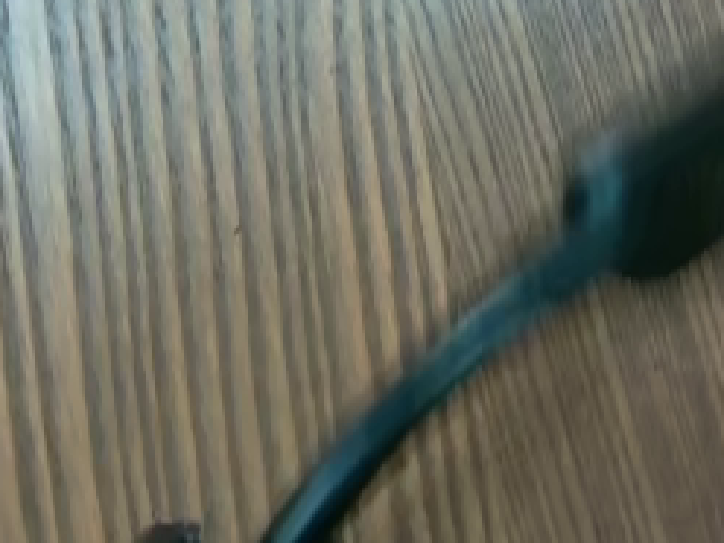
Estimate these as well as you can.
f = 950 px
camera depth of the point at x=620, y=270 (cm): 19.4
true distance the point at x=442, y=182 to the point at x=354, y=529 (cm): 7.5
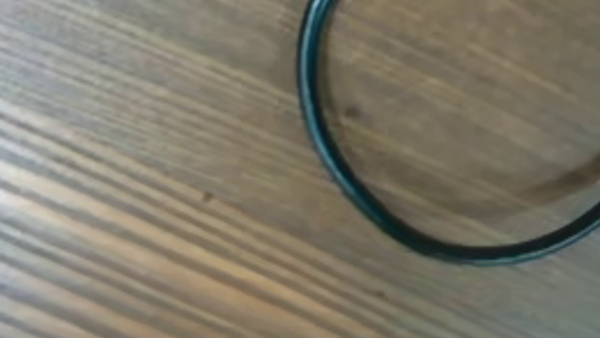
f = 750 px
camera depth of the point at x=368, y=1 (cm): 20.0
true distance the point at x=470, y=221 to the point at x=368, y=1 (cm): 7.2
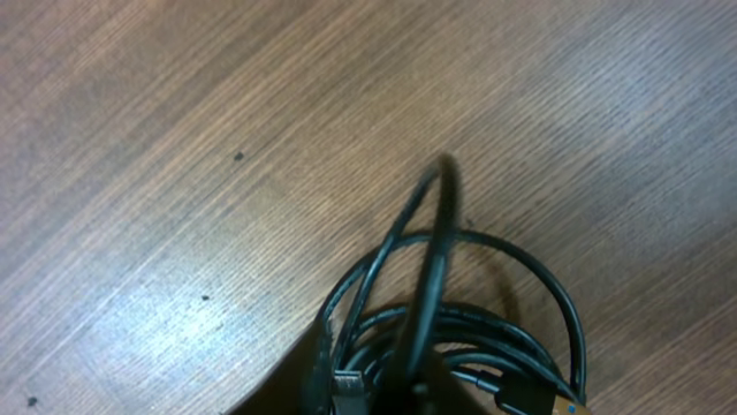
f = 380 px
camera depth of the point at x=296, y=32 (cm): 18.8
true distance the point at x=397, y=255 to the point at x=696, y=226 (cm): 14.2
